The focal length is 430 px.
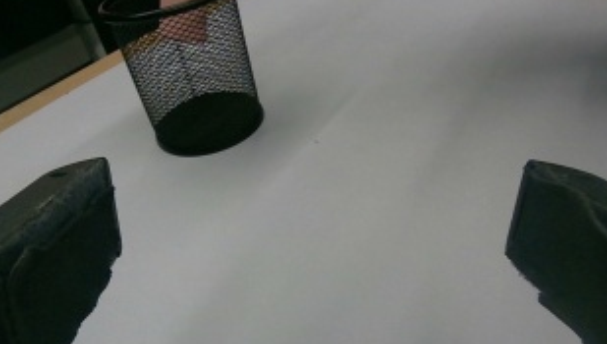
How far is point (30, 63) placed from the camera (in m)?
1.625

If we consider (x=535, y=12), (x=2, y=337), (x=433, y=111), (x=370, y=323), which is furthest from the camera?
(x=535, y=12)

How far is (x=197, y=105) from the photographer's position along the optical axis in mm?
277

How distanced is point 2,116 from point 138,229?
32.1cm

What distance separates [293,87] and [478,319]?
0.240 m

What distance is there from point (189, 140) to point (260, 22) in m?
0.274

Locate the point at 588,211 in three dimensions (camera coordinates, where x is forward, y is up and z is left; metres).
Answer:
(0.068, -0.006, -0.045)

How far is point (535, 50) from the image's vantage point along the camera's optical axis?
35.0 cm

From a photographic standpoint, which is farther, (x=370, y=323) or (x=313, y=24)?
(x=313, y=24)

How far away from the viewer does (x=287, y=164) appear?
0.884ft

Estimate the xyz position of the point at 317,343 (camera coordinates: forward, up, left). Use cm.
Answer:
(16.7, -6.8, -0.5)

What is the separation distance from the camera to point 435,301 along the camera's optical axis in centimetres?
17.5

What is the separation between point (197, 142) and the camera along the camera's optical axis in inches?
11.39

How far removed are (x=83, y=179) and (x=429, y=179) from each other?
0.634ft

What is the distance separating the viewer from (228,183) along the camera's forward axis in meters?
0.261

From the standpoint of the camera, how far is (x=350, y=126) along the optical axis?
294mm

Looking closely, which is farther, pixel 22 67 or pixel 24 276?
pixel 22 67

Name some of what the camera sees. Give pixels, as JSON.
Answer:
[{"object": "mesh cup", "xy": [191, 67]}]
